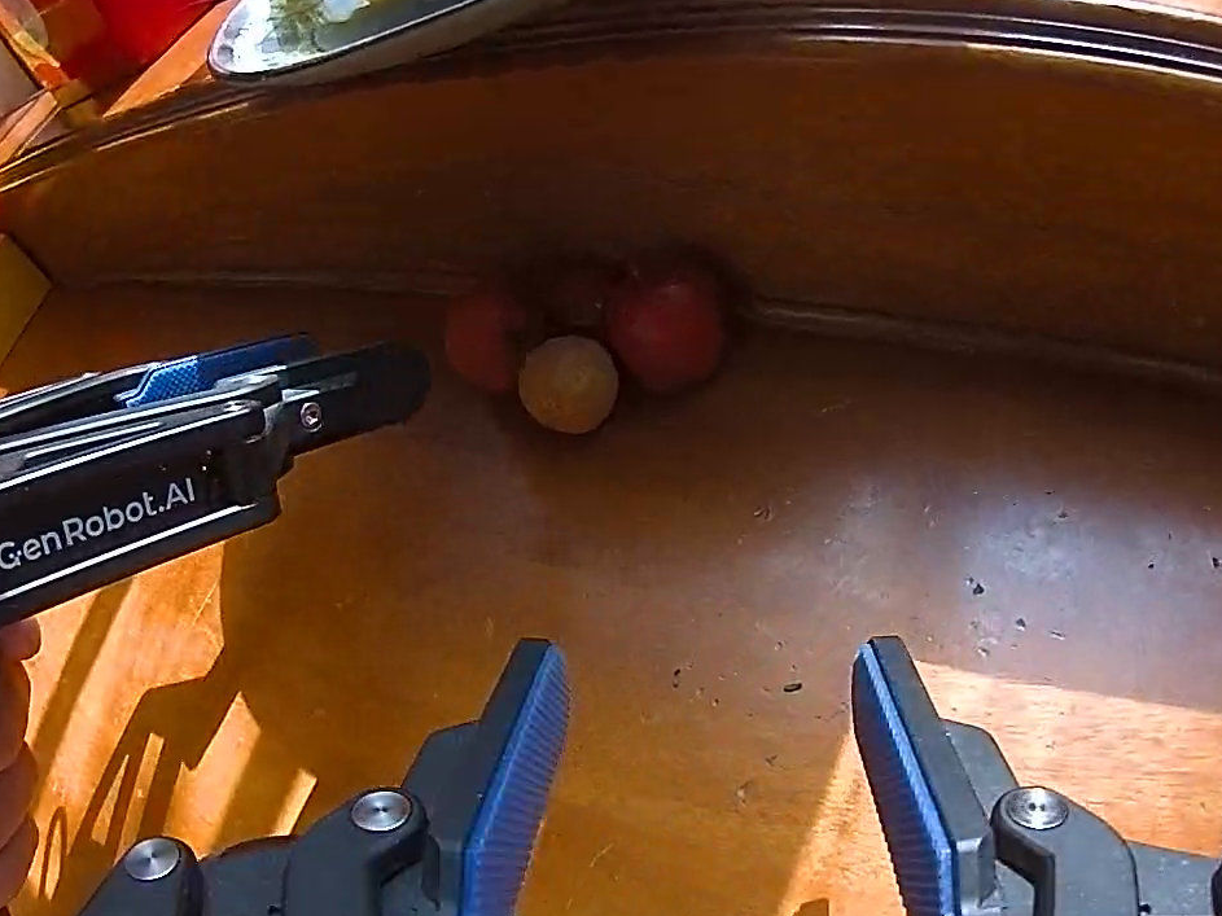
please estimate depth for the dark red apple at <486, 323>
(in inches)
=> 8.3 inches
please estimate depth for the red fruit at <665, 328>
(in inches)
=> 7.8 inches
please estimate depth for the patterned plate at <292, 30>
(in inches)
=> 7.2 inches
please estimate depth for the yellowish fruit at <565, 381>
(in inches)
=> 7.9 inches
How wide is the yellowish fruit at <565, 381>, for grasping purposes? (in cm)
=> 2.6 centimetres
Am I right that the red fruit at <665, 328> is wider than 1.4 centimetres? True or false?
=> true
